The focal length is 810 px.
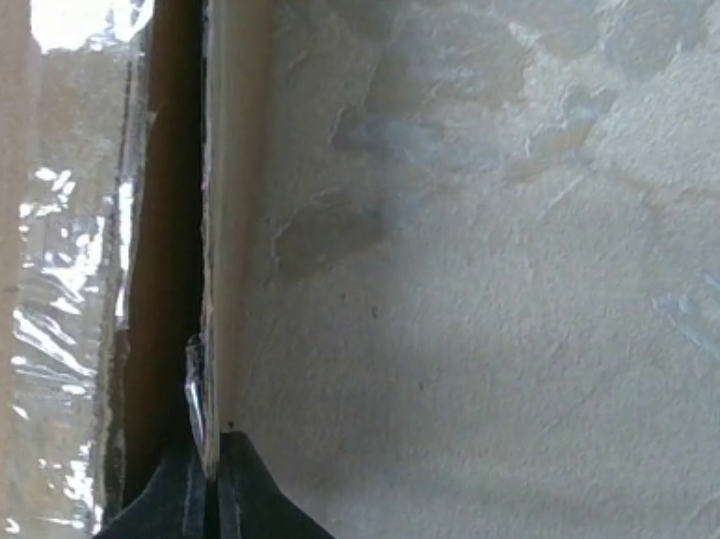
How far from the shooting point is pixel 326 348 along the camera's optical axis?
0.170 meters

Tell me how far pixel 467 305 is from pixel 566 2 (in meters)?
0.059

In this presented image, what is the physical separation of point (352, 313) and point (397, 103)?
4.3cm

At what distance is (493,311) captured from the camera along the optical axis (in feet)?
0.537

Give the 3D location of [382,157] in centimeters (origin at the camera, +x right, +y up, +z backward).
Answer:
(0.4, 2.2, -16.4)

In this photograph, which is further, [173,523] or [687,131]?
[687,131]

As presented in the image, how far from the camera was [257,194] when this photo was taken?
167 millimetres

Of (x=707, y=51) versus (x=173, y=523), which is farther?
(x=707, y=51)

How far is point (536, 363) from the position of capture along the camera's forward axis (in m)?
0.164

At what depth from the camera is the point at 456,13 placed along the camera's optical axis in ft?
0.521

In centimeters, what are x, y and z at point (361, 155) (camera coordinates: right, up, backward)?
(0.0, 2.3, -16.4)

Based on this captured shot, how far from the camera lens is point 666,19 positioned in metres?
0.154

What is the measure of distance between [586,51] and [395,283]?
55 millimetres

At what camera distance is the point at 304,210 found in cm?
16.7

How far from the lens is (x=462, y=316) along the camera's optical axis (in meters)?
0.165

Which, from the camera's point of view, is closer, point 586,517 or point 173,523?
point 173,523

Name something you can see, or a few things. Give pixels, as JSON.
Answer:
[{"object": "clear tape", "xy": [75, 207]}]

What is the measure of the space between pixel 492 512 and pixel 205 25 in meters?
0.110
